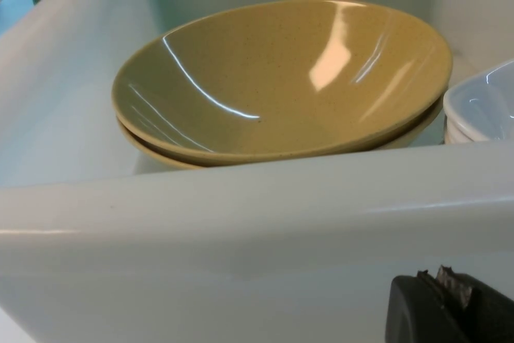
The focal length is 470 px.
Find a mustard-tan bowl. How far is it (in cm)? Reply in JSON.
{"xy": [284, 79], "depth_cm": 39.2}
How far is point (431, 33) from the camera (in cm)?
31.0
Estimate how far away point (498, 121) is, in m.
0.250
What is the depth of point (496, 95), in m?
0.261
